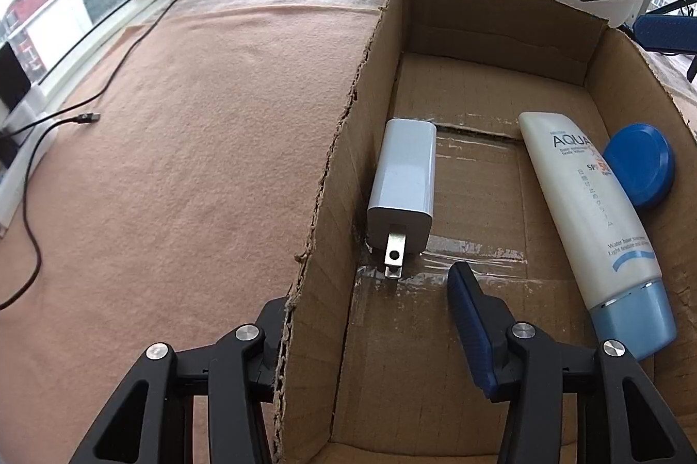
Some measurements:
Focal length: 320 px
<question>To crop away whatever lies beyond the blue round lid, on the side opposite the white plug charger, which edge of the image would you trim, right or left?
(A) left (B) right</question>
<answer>(B) right</answer>
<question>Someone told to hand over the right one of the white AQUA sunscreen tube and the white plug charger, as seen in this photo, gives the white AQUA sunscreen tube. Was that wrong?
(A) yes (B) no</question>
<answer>(B) no</answer>
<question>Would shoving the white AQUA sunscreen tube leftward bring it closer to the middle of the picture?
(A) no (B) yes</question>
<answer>(B) yes</answer>
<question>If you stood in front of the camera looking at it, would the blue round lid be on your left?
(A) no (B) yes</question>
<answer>(B) yes</answer>
